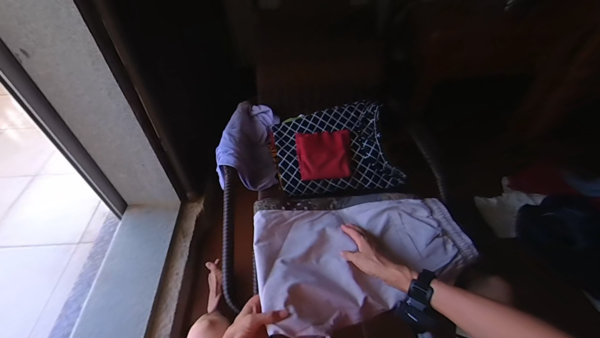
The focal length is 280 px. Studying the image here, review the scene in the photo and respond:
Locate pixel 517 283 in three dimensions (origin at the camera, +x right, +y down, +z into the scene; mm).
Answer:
(893, 467, 1166)

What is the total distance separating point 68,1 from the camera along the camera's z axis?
62.6 cm

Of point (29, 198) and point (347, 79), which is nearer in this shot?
point (347, 79)

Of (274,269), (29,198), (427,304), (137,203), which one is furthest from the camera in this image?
(29,198)

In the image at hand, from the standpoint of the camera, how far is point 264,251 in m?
0.60

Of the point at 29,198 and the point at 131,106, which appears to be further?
the point at 29,198

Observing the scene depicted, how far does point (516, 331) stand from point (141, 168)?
1.04 meters

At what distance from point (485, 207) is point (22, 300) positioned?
1.75 metres

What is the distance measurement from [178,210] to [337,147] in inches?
27.01

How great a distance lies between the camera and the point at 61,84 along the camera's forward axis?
29.68 inches

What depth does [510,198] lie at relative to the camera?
3.986ft

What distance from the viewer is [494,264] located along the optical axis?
1194 millimetres

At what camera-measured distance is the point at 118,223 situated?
109.0 centimetres

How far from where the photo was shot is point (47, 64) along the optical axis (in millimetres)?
715

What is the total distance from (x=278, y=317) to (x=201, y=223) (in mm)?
683

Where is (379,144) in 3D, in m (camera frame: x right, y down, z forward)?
(0.220, -0.067, 0.783)

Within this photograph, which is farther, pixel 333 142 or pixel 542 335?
pixel 333 142

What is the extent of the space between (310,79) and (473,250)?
77.4cm

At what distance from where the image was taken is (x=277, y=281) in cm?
53.4

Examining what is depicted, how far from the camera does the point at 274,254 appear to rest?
611 millimetres

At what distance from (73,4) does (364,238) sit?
81.3 cm

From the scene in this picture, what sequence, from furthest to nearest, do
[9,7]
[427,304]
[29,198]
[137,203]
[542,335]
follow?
[29,198], [137,203], [9,7], [427,304], [542,335]

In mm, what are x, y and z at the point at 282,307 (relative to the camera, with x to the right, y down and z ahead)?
(-31, 244, 501)
